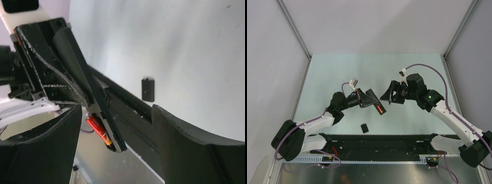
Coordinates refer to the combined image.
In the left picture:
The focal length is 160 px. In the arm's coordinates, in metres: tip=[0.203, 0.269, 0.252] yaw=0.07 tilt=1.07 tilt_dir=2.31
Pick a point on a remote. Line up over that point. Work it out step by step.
Remote: at (110, 129)
Where the gripper would land: (208, 85)
Offset right in the image ≈ -0.020 m
Offset up in the image ≈ -0.033 m
Image right, in the arm's axes = (cos(yaw), sin(yaw)) = (cos(0.07), sin(0.07)) = (0.998, 0.070)
Image up, in the arm's axes = (-sin(yaw), cos(yaw)) = (-0.070, 0.998)
Move = offset right × image right + offset up × image up = -0.020 × (0.998, 0.070) + (-0.033) × (-0.070, 0.998) = (-0.018, -0.034) m
Target = tip + move = (0.203, 0.269) + (-0.018, -0.034) = (0.185, 0.235) m
Distance to move = √((-0.018)² + (-0.034)²) = 0.038 m
Lined up before the move (within 0.02 m)? 0.038 ≥ 0.02, so no
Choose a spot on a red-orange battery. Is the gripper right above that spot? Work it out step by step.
Red-orange battery: at (98, 130)
Where the gripper would land: (208, 85)
Offset right in the image ≈ -0.038 m
Offset up in the image ≈ -0.037 m
Image right, in the arm's axes = (cos(yaw), sin(yaw)) = (cos(0.07), sin(0.07)) = (0.998, 0.070)
Image up, in the arm's axes = (-sin(yaw), cos(yaw)) = (-0.070, 0.998)
Move = offset right × image right + offset up × image up = -0.038 × (0.998, 0.070) + (-0.037) × (-0.070, 0.998) = (-0.035, -0.040) m
Target = tip + move = (0.203, 0.269) + (-0.035, -0.040) = (0.168, 0.229) m
Distance to move = √((-0.035)² + (-0.040)²) = 0.053 m
Lined up (within 0.02 m)? 0.053 ≥ 0.02, so no
